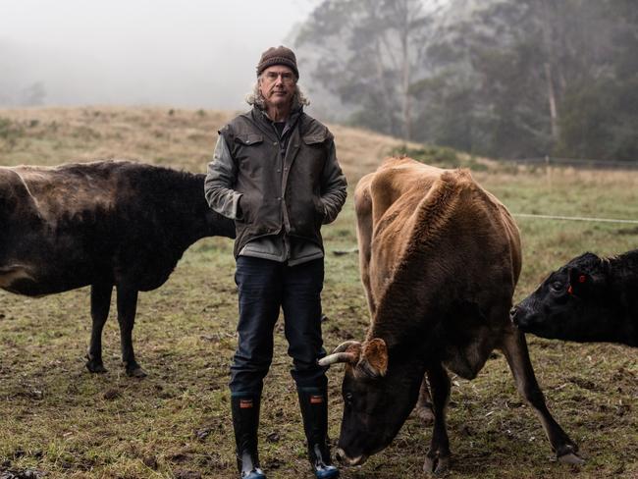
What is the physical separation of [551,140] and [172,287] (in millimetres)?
31533

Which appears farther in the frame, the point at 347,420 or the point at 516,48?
the point at 516,48

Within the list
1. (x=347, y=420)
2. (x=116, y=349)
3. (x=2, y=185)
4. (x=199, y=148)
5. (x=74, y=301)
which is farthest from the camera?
(x=199, y=148)

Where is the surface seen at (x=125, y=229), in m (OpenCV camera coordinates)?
(-1.82, -0.10, 7.06)

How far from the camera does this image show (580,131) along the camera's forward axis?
33500 mm

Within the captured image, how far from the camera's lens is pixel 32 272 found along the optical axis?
21.6 feet

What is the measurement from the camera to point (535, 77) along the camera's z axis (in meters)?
40.8

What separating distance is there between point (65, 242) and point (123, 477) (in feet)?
8.79

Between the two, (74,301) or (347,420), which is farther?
(74,301)

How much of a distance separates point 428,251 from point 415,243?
92 mm

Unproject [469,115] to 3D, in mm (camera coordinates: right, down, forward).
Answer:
(8567, -7060, 42781)

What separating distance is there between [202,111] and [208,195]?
103 ft

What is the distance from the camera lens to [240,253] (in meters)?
4.66

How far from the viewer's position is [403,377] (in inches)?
178

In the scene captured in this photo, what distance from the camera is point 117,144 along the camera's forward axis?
85.9ft

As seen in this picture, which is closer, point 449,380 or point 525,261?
point 449,380

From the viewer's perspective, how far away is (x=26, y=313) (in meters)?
9.19

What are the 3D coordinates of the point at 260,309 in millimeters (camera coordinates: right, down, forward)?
(-362, 435, 4668)

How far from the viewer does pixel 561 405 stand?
5867 millimetres

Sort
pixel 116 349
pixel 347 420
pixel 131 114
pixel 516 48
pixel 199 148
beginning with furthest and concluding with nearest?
1. pixel 516 48
2. pixel 131 114
3. pixel 199 148
4. pixel 116 349
5. pixel 347 420

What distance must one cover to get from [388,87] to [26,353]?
45584mm

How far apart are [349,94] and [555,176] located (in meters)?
28.3

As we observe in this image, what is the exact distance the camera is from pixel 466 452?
5.18 meters
